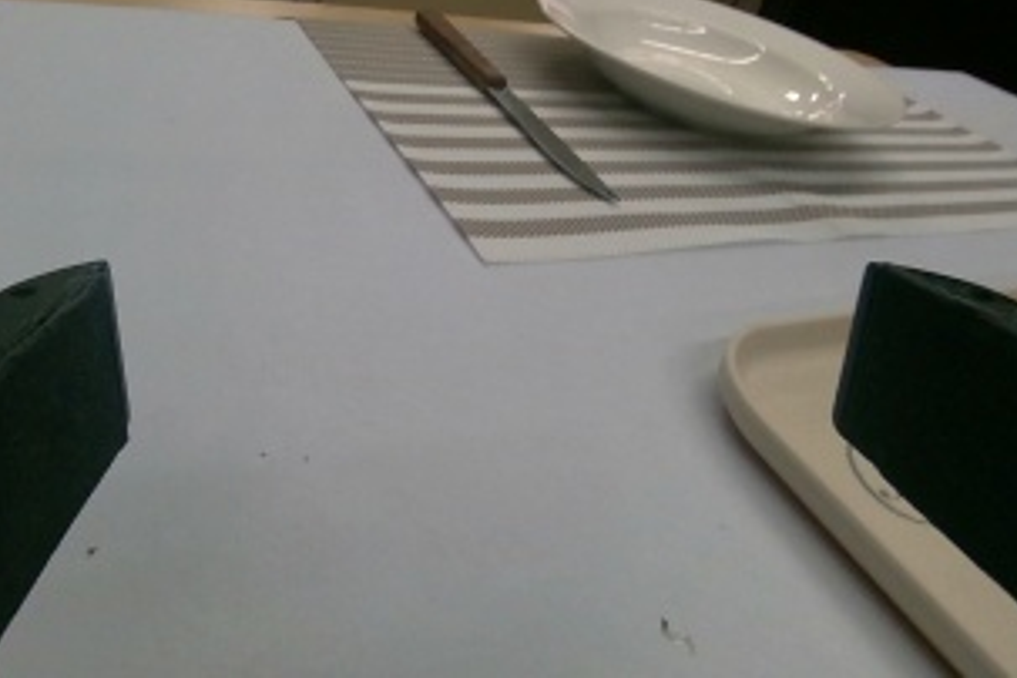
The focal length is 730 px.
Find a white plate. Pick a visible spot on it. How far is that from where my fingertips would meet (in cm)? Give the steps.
Where the fingertips would meet: pixel (468, 288), depth: about 11.2 cm
White plate: pixel (716, 55), depth: about 48.2 cm
Forward = object depth - fingertip depth = 48.2 - 11.2 = 37.0 cm
Right of the fingertips: about 19.8 cm
Down from the fingertips: about -14.8 cm
Straight-line distance = sqrt(forward^2 + right^2 + down^2) = sqrt(37.0^2 + 19.8^2 + (-14.8)^2) = 44.5 cm
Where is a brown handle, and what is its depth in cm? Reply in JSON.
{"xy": [464, 58], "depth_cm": 39.6}
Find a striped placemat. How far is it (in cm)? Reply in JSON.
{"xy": [730, 182], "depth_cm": 35.2}
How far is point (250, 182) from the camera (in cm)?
26.3
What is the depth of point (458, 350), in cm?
21.2
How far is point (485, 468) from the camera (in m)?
0.179
